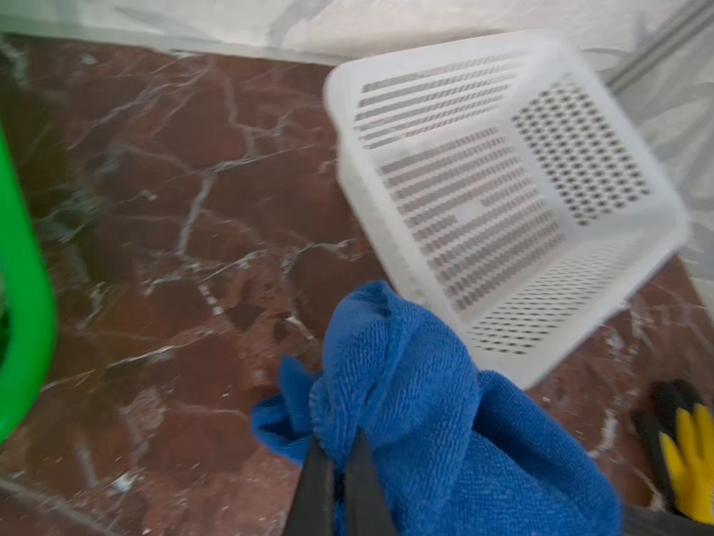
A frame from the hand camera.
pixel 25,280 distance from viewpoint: 16.5cm.
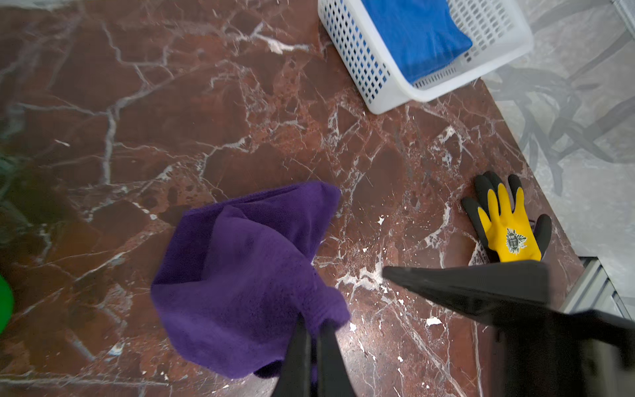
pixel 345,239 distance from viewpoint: 31.2cm.
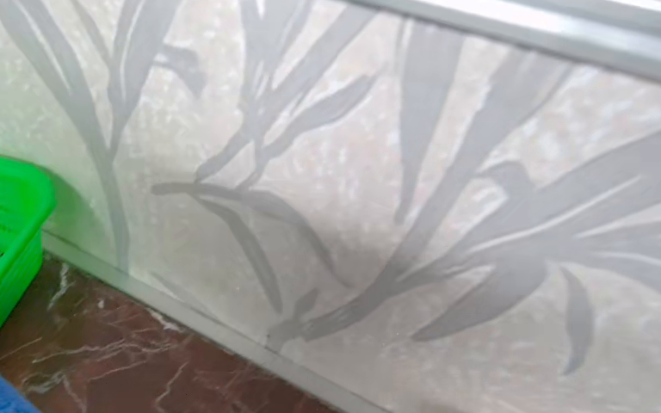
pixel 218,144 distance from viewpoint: 49.2cm.
